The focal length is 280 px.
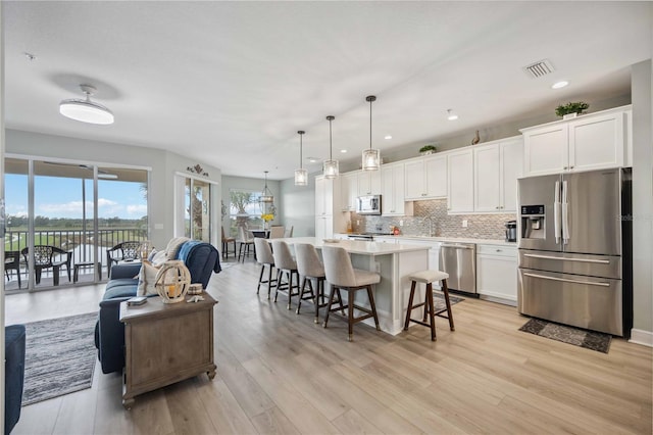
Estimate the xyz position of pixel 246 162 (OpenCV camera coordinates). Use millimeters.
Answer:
(-2075, -1414, 7199)

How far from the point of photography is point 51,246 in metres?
4.93

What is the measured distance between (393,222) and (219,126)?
3925mm

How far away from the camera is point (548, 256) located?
10.6 ft

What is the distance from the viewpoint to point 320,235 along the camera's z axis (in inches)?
284

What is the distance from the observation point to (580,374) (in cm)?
222

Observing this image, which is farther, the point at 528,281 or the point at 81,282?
the point at 81,282

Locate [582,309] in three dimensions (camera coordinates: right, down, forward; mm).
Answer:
(2779, 1004, 3021)

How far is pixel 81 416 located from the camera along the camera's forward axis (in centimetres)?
178

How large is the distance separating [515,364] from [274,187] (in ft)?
29.7

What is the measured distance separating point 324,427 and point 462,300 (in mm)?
3224

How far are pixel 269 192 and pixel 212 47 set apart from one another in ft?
26.0

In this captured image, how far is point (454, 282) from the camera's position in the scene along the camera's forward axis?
4395 millimetres

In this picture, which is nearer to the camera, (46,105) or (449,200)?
(46,105)

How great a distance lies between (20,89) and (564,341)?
20.9ft

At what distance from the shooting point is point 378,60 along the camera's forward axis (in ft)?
8.34

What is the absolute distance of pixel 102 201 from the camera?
530cm

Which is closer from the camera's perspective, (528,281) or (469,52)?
(469,52)

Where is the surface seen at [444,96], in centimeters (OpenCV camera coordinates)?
(141, -145, 333)

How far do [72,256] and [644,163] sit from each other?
8.27 meters

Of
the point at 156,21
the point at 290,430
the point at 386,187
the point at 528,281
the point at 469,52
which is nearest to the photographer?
the point at 290,430

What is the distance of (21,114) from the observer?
386 centimetres

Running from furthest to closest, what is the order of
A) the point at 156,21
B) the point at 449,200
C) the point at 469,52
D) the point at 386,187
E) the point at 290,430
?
1. the point at 386,187
2. the point at 449,200
3. the point at 469,52
4. the point at 156,21
5. the point at 290,430
